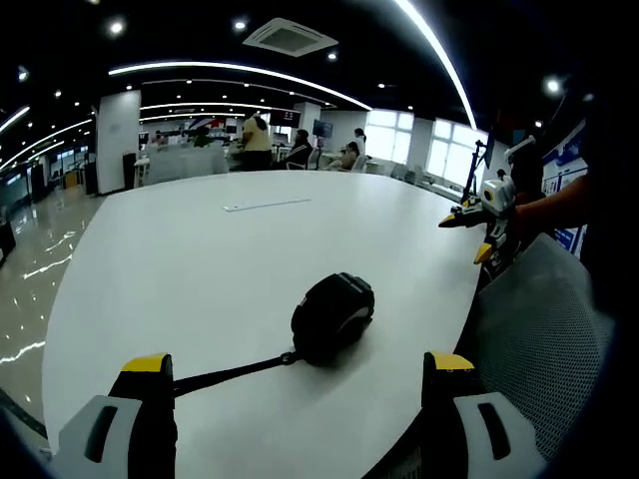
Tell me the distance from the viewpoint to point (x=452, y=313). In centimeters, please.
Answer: about 28.4 centimeters
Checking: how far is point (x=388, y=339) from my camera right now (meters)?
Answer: about 0.236 meters
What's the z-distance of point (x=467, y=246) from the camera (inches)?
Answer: about 22.7 inches
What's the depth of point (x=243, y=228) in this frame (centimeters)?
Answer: about 46.0 centimeters
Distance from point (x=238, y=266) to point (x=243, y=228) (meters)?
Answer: about 0.154 meters
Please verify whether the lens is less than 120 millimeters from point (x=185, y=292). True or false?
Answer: false
